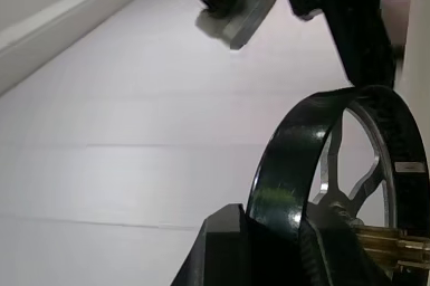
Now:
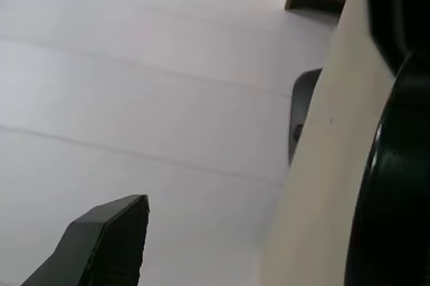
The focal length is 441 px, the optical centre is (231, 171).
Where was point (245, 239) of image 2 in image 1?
out of view
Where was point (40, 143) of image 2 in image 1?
[148, 233]
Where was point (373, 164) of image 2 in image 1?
on the gripper
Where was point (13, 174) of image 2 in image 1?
[128, 265]
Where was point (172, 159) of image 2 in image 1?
hidden
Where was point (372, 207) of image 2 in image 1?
on the gripper
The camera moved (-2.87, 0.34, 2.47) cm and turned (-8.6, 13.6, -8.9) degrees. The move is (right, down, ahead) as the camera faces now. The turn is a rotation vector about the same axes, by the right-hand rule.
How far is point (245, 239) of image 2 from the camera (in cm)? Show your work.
Same point in image 1: out of view, so can't triangulate
Depth ≈ 78.1 cm
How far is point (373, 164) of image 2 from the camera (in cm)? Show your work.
Same point in image 1: it moves with the camera, so can't triangulate
Depth ≈ 9.7 cm
